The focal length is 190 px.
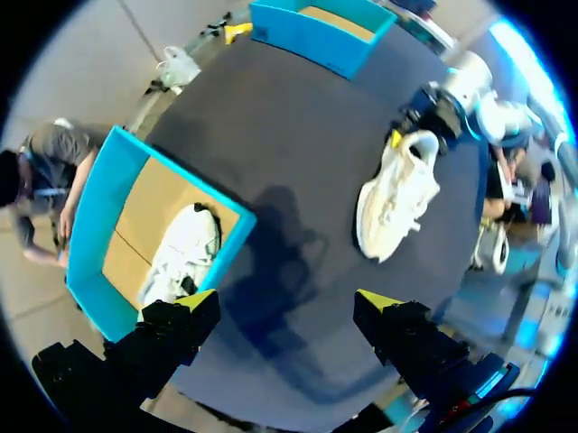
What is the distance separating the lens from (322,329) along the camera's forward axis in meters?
0.37

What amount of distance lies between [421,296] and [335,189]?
0.38m

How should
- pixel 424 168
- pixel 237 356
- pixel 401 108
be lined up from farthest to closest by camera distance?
pixel 401 108 → pixel 237 356 → pixel 424 168

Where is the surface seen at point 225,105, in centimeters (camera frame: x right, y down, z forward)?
(-13.5, -25.0, 34.6)

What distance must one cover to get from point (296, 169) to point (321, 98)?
0.19m

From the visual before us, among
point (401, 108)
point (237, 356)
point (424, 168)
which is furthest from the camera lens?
point (401, 108)

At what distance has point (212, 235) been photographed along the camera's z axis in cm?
29.1

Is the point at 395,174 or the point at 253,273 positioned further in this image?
the point at 253,273

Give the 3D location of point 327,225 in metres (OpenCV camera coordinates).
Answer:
(0.077, 0.009, 0.366)

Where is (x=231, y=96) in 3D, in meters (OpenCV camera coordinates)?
(-0.124, -0.275, 0.347)

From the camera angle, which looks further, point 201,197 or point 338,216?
point 338,216

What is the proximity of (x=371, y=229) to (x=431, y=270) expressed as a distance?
0.28m

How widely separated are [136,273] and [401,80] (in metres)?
0.89

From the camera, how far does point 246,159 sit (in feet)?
1.15

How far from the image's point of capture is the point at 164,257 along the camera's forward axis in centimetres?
25.6

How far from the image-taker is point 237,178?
0.35m

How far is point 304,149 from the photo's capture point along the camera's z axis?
0.36 m

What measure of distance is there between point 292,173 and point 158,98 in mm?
1552

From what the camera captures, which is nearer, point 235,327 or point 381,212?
point 381,212

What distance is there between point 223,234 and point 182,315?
289 mm

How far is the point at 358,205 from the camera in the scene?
35.6 centimetres

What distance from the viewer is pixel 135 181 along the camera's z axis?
0.32 metres

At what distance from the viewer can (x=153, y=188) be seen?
32.8cm
